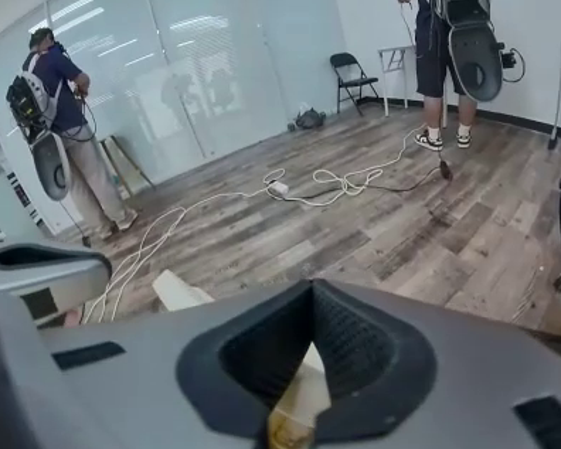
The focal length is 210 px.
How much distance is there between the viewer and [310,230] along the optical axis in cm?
107.9

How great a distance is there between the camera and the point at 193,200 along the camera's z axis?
174.0 centimetres

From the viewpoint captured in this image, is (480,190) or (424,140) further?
(424,140)

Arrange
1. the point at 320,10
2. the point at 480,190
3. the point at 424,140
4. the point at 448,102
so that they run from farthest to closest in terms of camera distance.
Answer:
the point at 320,10 → the point at 448,102 → the point at 424,140 → the point at 480,190

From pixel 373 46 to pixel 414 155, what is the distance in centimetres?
178.4

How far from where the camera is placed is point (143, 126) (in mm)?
1990

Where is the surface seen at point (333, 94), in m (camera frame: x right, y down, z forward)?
(0.706, -1.771, 2.480)

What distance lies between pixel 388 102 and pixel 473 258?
2.510 meters

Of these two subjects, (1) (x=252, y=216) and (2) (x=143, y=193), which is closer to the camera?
(1) (x=252, y=216)

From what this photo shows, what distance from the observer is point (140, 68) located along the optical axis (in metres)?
1.657

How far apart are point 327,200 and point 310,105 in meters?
1.903

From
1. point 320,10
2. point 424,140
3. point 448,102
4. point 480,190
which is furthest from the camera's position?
point 320,10

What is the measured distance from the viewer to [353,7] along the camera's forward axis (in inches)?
65.78

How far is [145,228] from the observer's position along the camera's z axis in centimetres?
161.8

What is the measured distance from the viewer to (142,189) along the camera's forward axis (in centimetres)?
229.8

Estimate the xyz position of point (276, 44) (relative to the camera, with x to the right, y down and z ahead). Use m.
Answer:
(-0.105, -2.074, 1.933)

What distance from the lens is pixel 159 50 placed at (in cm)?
161.5

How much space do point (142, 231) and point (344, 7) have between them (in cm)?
339.3

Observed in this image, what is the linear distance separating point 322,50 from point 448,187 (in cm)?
239.7

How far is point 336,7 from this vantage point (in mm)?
1807

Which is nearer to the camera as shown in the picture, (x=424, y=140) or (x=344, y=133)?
(x=424, y=140)

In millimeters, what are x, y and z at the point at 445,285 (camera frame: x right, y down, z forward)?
(568, 246, 633)

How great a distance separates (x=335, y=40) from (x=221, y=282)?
3.026m
